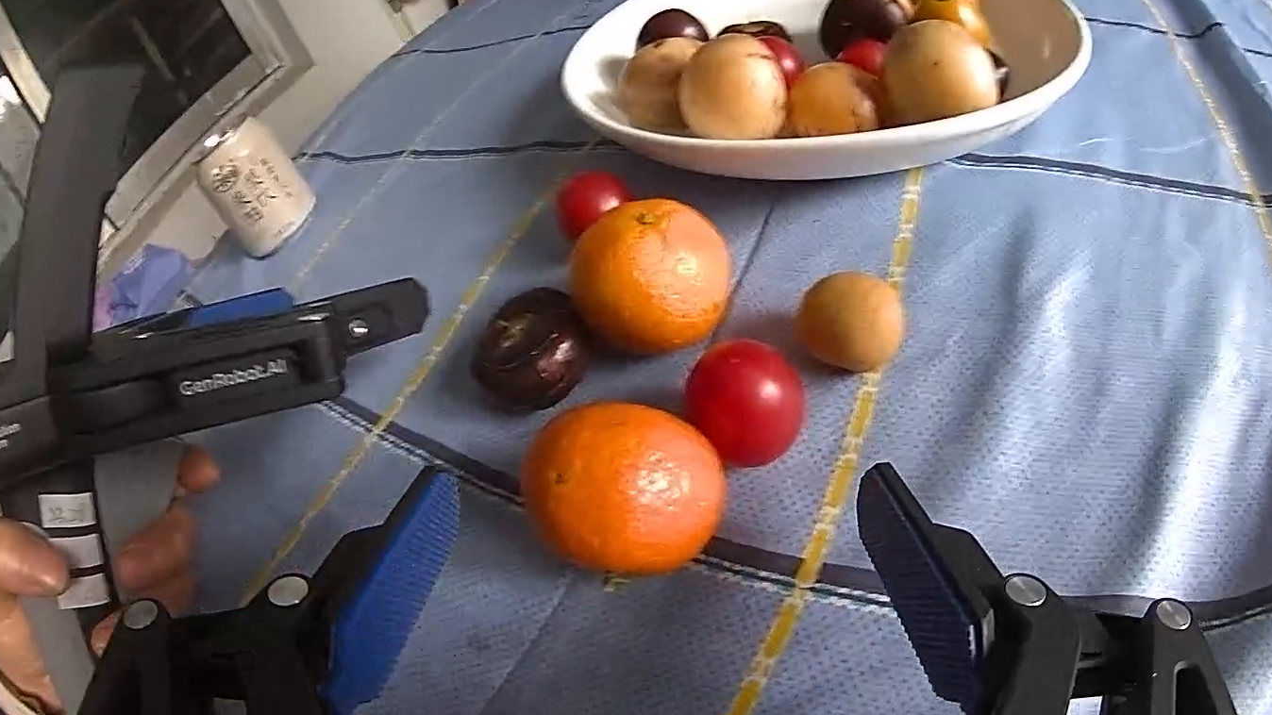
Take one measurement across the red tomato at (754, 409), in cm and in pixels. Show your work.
True size ≈ 3.1 cm
Endpoints: (705, 353), (788, 448)
Size in pixels = √((788 - 705)² + (448 - 353)²) = 126 px
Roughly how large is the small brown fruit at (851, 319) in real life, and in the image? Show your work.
True size ≈ 2.6 cm
Endpoints: (836, 366), (867, 274)
Size in pixels = √((867 - 836)² + (366 - 274)²) = 97 px
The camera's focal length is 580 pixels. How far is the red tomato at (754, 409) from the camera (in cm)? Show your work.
Distance from the camera = focal length × true size / size in pixels = 580 × 3.1 / 126 = 14.3 cm
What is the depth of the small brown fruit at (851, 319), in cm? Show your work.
Distance from the camera = focal length × true size / size in pixels = 580 × 2.6 / 97 = 15.5 cm
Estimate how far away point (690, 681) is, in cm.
11.6
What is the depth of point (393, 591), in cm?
8.1
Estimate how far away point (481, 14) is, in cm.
55.6
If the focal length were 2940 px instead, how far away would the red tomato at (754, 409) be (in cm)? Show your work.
Distance from the camera = focal length × true size / size in pixels = 2940 × 3.1 / 126 = 72.3 cm
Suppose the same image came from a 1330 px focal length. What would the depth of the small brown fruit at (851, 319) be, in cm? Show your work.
Distance from the camera = focal length × true size / size in pixels = 1330 × 2.6 / 97 = 35.6 cm
